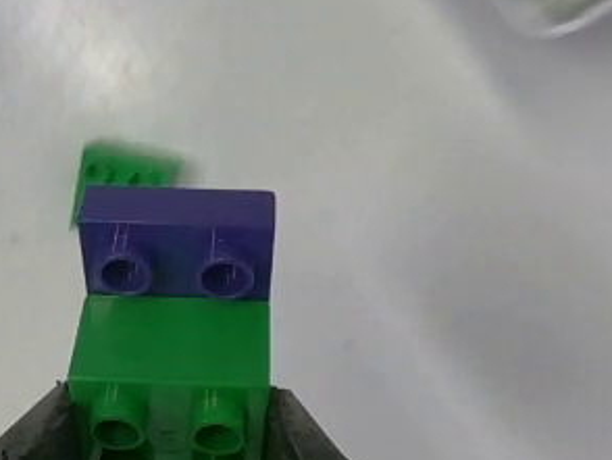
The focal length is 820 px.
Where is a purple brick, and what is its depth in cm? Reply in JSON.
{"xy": [155, 242], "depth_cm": 12.9}
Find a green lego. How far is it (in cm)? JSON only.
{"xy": [169, 373], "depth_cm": 12.6}
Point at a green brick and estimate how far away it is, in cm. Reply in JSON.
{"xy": [109, 161], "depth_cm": 28.7}
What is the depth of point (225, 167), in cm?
29.5
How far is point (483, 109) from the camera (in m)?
0.271
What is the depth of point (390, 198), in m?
0.286
